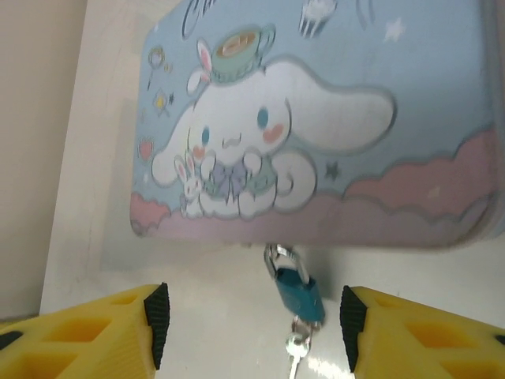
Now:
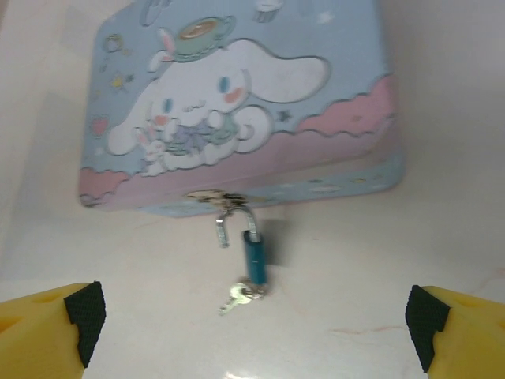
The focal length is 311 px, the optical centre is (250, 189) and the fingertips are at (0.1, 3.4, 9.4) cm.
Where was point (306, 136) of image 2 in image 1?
[360, 205]
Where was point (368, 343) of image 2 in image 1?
out of view
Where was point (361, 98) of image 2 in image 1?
[443, 160]
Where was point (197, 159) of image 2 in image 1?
[233, 209]
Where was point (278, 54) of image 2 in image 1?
[327, 81]
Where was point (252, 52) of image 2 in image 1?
[296, 78]
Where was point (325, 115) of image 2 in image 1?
[387, 179]
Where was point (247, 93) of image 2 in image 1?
[288, 133]
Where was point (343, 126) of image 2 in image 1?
[413, 200]
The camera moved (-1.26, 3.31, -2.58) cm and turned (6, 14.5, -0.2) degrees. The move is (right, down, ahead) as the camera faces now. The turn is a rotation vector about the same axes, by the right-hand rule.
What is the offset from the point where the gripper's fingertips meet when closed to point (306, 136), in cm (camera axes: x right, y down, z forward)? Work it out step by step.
Match in image 1: (360, 205)
Lens distortion: small
With the camera's turn undone = (360, 205) rotated by (-6, -14.5, 0.2) degrees = (278, 237)
Shift in y = 237 - 136 = 101 px
Pixels from centre = 237 - 189 = 48 px
Depth = (focal length × move down - pixels from centre × move ahead) / shift = (311 × 3.31 - 48 × (-2.58)) / 101 = (1029.41 - (-123.84)) / 101 = 1153.25 / 101 = 11.4 cm
Right of the camera = (x - centre x) × depth / focal length = (306 - 250) × 11.4 / 311 = 2.1 cm
Down from the camera = (y - centre y) × depth / focal length = (136 - 189) × 11.4 / 311 = -1.9 cm
Offset = (right, down, depth) - fingertips = (2.1, -1.9, 11.4) - (0.1, 3.4, 9.4) = (2.0, -5.3, 2.0) cm
Between the fingers? no
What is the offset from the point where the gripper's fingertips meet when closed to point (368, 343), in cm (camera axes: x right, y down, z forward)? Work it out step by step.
Match in image 1: out of view, so can't triangulate
Depth by eye ≈ 15.7 cm
Right of the camera = (x - centre x) × depth / focal length = (368 - 250) × 15.7 / 311 = 6.0 cm
Down from the camera = (y - centre y) × depth / focal length = (343 - 189) × 15.7 / 311 = 7.8 cm
Offset = (right, down, depth) - fingertips = (6.0, 7.8, 15.7) - (0.1, 3.4, 9.4) = (5.9, 4.4, 6.3) cm
Between the fingers? no
